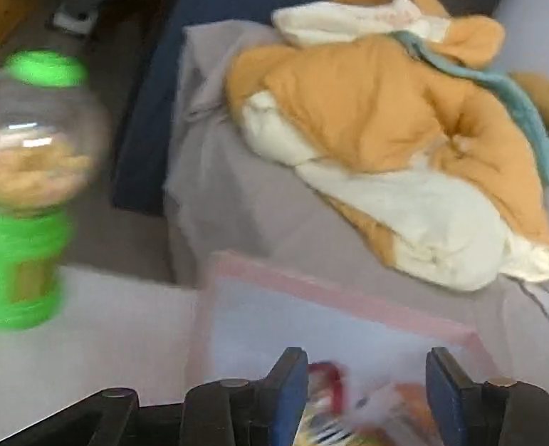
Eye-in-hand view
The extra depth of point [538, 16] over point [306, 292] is 1121 mm.
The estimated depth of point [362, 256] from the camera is 769 mm.
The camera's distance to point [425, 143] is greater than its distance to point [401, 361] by 564 mm.
